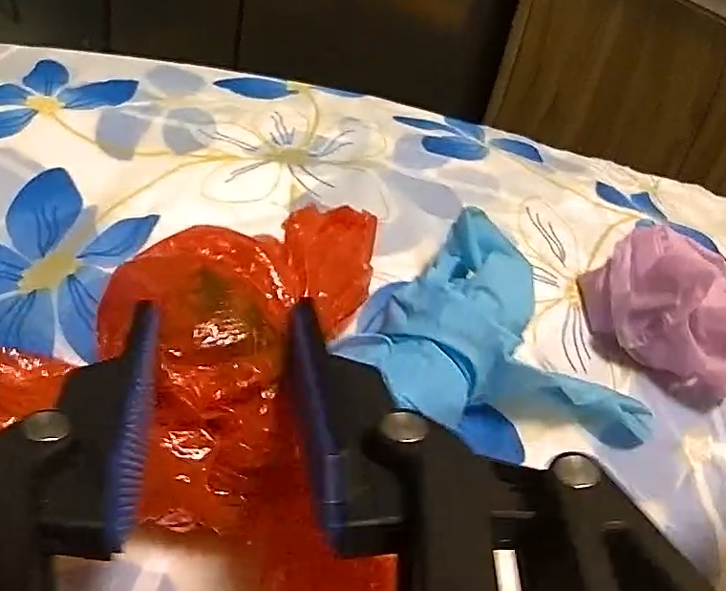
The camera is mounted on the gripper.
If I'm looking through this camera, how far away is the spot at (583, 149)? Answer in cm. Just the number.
81.3

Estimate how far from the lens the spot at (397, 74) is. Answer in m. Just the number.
0.752

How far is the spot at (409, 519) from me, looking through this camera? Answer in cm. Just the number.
7.3

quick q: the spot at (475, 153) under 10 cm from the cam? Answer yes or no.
No.

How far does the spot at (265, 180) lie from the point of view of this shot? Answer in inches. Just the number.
9.7

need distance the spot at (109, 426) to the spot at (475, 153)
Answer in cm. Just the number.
26.6

